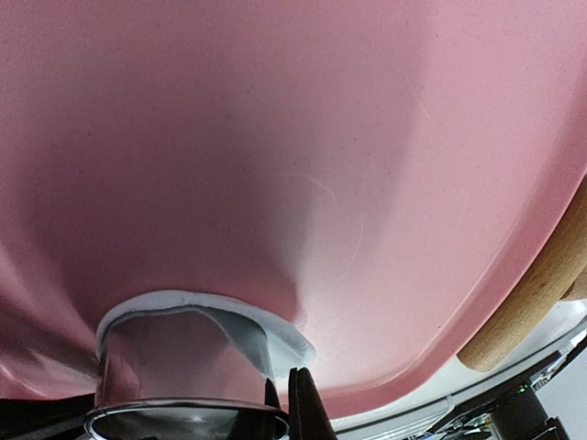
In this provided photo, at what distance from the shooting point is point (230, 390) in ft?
0.22

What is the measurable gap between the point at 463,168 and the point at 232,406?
81mm

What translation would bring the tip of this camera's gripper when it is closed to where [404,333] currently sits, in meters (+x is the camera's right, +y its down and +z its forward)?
(0.046, -0.005, 0.024)

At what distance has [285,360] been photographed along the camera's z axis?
0.10 m

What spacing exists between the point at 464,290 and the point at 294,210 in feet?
0.28

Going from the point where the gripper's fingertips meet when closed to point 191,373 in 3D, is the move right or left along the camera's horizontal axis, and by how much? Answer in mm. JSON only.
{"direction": "left", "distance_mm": 25}

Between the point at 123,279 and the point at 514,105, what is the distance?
106 mm

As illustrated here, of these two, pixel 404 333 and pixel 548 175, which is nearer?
pixel 548 175

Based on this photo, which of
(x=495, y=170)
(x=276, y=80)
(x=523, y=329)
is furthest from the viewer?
(x=523, y=329)

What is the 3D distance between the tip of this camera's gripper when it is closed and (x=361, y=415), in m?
0.16

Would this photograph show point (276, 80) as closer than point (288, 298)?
Yes

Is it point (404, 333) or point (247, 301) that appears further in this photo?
point (404, 333)

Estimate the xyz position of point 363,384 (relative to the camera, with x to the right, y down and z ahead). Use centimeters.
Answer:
(4.0, 8.5, 14.5)

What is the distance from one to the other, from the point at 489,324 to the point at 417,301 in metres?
0.05

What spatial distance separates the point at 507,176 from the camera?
0.252 feet

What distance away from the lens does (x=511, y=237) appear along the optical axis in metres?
0.10

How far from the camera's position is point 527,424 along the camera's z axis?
22.1cm

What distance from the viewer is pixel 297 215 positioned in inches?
2.63

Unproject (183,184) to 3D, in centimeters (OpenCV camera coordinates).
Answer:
(-1.9, -0.7, 5.7)

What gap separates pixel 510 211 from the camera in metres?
0.09

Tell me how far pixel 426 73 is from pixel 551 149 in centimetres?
6.0

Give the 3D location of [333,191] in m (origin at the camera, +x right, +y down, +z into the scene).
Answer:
(0.010, -0.006, 0.065)

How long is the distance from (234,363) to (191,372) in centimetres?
1.2

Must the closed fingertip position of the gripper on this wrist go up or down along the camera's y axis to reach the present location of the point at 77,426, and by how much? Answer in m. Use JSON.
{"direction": "down", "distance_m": 0.025}

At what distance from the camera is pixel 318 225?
0.07 meters

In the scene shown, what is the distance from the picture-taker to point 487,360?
12.0cm

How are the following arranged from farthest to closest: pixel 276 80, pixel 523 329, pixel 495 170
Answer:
pixel 523 329 → pixel 495 170 → pixel 276 80
